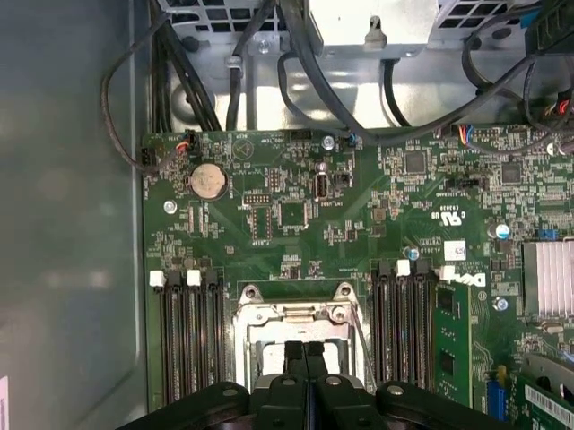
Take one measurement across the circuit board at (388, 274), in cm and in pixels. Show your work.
Physical size ≈ 22.5 cm
Opposite edges: (146, 270), (523, 277)
Size in pixels = sqrt((523 - 146)^2 + (277 - 270)^2) = 377 px
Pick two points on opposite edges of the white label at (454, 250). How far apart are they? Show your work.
Physical size ≈ 1.3 cm
Opposite edges: (444, 251), (465, 250)
Size in pixels = sqrt((465 - 444)^2 + (251 - 250)^2) = 21 px
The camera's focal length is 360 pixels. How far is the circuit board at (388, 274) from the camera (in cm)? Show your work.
Distance = focal length * physical size / size in pixels = 360 * 22.5 / 377 = 21.5 cm
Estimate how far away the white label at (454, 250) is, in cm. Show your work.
Distance = focal length * physical size / size in pixels = 360 * 1.3 / 21 = 22.3 cm
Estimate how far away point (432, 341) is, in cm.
20.5
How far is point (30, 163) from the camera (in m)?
0.119
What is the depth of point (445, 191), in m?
0.211
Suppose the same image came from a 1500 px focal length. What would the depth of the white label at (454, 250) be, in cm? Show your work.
Distance = focal length * physical size / size in pixels = 1500 * 1.3 / 21 = 92.9 cm
